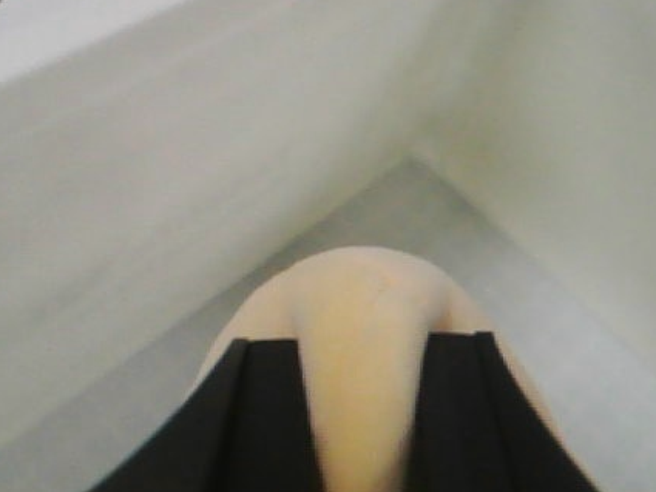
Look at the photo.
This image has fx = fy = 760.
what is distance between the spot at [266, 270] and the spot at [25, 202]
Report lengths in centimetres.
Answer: About 18.4 cm
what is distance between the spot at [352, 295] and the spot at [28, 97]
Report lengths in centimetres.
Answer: About 12.3 cm
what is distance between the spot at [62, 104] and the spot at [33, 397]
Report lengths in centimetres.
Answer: About 16.6 cm
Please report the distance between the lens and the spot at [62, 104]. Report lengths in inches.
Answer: About 8.2 in
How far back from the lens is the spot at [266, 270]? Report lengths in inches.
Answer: About 15.8 in
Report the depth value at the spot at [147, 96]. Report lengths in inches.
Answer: About 9.1 in
